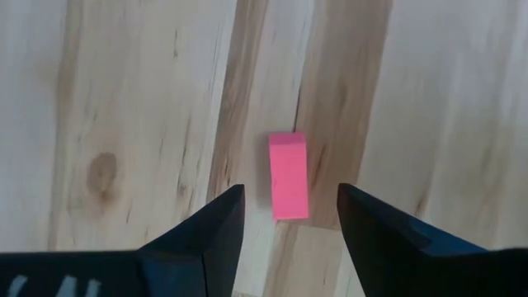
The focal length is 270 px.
Jaw opening for the pink eraser?
2 cm
From end to end, how long is the pink eraser?
5 cm
